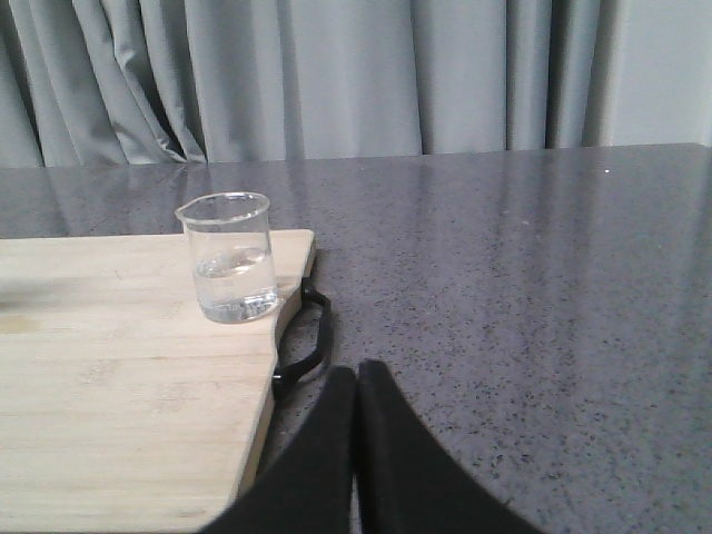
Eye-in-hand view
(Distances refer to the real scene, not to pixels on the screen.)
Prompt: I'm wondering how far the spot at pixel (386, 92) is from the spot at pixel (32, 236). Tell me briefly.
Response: About 433 millimeters.

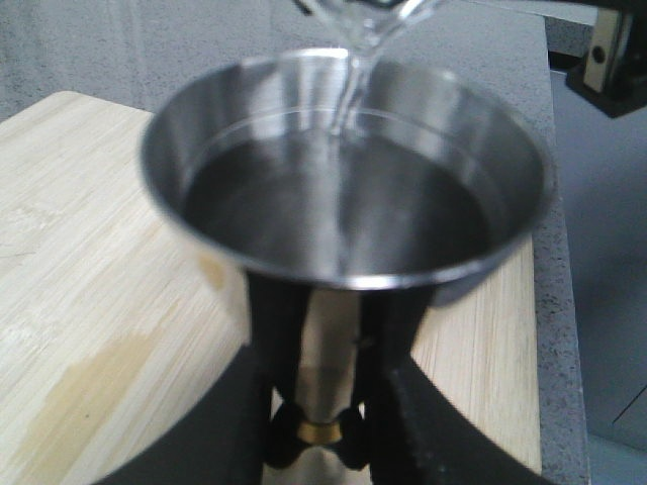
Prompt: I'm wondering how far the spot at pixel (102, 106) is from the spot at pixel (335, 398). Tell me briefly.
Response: About 259 millimeters.

